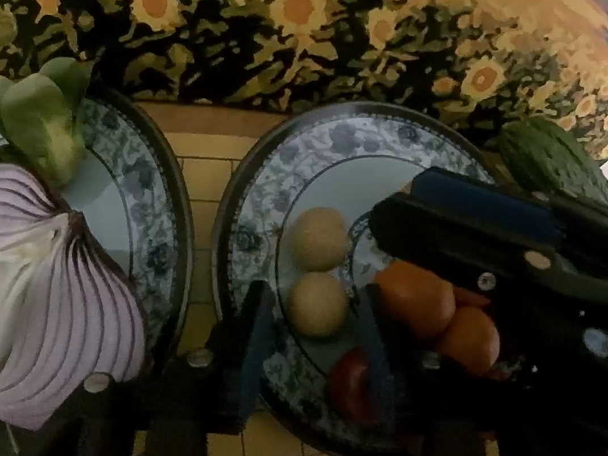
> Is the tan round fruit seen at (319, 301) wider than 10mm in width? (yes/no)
yes
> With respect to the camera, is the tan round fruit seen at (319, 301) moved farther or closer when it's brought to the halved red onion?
closer
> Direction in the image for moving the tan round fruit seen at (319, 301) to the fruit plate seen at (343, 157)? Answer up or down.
up
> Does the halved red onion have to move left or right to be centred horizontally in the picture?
right
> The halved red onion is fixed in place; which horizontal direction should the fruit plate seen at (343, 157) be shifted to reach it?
left
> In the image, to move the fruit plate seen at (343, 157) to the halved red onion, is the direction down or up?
down
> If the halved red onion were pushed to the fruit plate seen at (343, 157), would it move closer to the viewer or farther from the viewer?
farther
